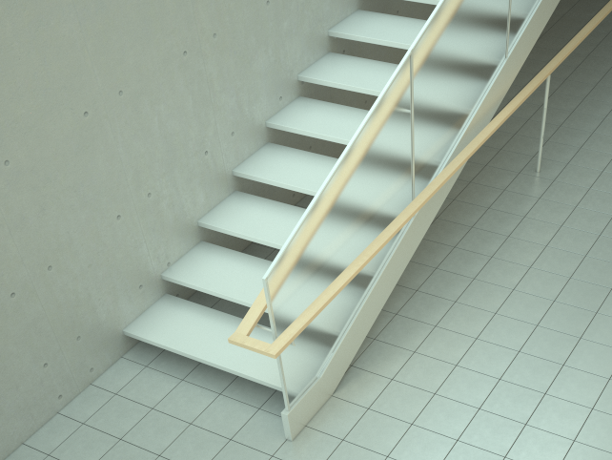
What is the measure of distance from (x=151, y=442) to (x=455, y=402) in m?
1.98

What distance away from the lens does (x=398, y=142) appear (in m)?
5.49

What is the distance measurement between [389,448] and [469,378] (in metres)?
0.83

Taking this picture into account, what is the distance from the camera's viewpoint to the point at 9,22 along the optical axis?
4.93 meters

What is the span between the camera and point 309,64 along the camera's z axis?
7.34 m

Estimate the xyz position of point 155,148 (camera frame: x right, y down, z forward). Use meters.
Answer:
(-0.98, -0.48, 5.97)

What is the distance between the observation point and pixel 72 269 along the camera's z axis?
5482 millimetres

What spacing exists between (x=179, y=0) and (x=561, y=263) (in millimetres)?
3159

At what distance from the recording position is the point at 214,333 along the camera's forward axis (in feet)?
19.0

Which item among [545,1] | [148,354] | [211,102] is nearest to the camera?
[148,354]

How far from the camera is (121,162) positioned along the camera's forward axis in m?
5.72

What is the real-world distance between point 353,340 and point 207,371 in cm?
106

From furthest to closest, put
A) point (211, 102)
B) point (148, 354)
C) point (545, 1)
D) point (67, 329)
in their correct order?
1. point (545, 1)
2. point (211, 102)
3. point (148, 354)
4. point (67, 329)

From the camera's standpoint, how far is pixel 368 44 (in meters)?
8.06

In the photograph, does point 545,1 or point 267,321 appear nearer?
point 267,321

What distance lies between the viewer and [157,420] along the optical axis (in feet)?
17.5

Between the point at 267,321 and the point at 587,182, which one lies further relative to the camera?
the point at 587,182

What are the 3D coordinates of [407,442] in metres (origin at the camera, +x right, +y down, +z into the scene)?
(0.62, 1.25, 4.92)

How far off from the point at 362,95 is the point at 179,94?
8.11 feet

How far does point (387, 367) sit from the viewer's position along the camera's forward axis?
556 cm

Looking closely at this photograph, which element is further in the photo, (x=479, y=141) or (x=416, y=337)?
(x=479, y=141)

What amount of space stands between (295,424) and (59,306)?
166 cm

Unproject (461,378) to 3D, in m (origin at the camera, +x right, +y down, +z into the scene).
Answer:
(1.03, 0.93, 5.39)
